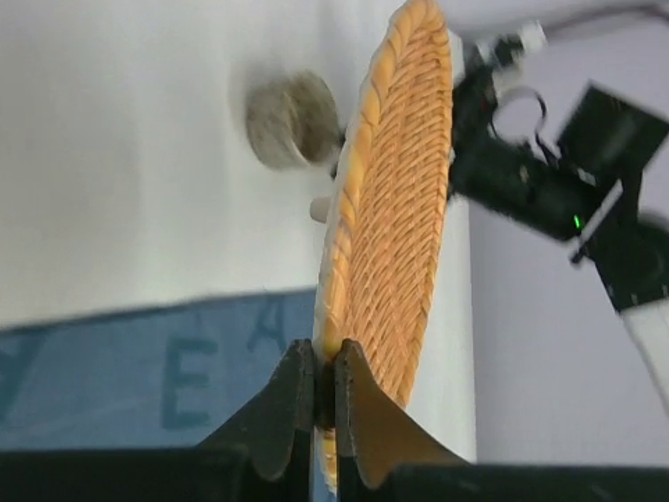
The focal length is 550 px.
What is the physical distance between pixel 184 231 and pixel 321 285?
0.244 meters

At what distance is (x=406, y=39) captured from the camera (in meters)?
0.152

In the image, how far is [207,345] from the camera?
36.3cm

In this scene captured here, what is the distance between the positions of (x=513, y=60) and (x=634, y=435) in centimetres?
60.0

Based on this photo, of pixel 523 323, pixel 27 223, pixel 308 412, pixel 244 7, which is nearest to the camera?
pixel 308 412

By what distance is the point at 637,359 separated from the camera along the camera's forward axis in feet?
2.516

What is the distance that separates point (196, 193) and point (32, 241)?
117mm

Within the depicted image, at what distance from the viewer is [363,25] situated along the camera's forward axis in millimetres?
568

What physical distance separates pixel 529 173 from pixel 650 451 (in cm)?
56.2

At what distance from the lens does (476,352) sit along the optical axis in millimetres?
874

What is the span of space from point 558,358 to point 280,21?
637 mm

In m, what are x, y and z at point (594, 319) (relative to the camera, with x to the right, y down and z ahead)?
(0.378, 0.100, 0.791)

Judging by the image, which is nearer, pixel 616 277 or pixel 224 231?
pixel 224 231

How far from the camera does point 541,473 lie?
32 millimetres

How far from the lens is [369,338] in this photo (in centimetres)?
16.9

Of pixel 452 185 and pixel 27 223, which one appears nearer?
pixel 27 223

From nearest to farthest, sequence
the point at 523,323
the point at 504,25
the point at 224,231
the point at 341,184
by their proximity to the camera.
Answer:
the point at 341,184 → the point at 224,231 → the point at 504,25 → the point at 523,323

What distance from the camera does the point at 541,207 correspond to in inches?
17.24

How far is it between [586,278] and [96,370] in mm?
703

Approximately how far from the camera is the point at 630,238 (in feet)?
1.334

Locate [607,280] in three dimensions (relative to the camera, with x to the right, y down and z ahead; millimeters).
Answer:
(209, 23, 419)

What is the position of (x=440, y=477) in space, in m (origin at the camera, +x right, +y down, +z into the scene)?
(0.006, 0.014, 0.032)

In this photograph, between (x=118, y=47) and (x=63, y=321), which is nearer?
(x=63, y=321)
